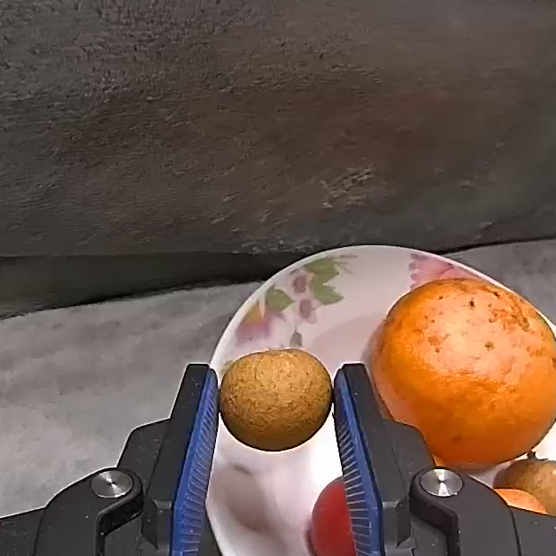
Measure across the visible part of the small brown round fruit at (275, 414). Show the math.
Actual size ≈ 2.4 cm
Endpoints: (275, 350), (275, 451)
Size in pixels = 451 − 350 = 101 px
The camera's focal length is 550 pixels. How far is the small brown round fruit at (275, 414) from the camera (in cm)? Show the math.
Distance = focal length × actual size / size in pixels = 550 × 2.4 / 101 = 13.1 cm
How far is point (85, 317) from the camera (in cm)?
19.1
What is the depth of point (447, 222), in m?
0.264
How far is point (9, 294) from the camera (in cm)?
18.2
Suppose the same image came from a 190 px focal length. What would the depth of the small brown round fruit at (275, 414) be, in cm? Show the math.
Distance = focal length × actual size / size in pixels = 190 × 2.4 / 101 = 4.5 cm
